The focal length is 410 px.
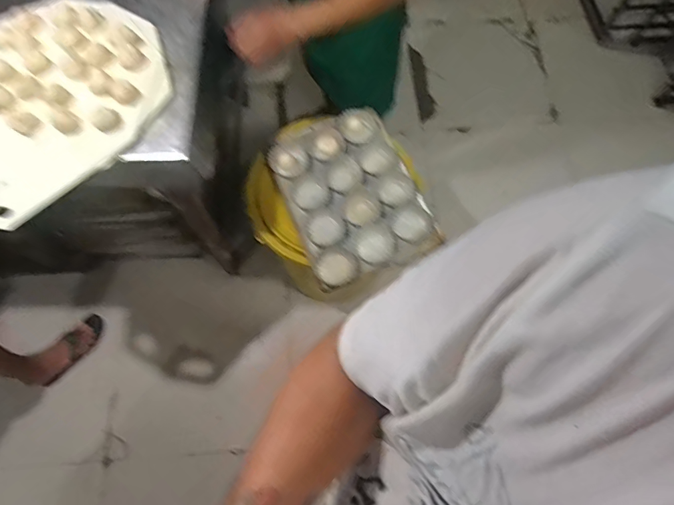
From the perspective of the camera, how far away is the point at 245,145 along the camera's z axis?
1.637 metres

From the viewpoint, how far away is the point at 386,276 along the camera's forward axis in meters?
0.973

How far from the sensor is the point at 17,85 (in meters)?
0.774

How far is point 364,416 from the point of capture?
1.107 feet

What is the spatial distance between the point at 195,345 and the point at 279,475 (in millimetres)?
1229

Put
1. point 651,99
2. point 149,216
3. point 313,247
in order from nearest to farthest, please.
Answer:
point 313,247
point 149,216
point 651,99

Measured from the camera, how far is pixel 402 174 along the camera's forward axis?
1050 mm

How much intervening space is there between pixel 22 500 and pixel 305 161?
49.14 inches

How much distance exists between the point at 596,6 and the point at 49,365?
100.80 inches

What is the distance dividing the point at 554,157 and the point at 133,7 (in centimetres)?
161.0

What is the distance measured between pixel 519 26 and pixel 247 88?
1283mm

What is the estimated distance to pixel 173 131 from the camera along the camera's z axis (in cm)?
77.8

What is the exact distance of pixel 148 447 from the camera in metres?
1.324

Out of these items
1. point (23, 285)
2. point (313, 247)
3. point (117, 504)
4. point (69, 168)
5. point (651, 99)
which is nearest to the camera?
point (69, 168)

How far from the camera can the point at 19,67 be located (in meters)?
0.792

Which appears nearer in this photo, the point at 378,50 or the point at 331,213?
the point at 331,213

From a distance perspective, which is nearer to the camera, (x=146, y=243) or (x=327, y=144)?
(x=327, y=144)

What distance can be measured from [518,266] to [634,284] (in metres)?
0.044

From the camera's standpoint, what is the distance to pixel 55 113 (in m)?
0.747

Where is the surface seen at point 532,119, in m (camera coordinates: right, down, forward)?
(0.844, -0.573, 1.783)

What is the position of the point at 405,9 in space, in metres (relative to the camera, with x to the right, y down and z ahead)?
(0.313, -1.114, 1.889)

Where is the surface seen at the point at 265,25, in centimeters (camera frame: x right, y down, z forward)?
(-14.2, -45.1, 82.1)

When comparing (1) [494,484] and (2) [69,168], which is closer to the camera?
(1) [494,484]
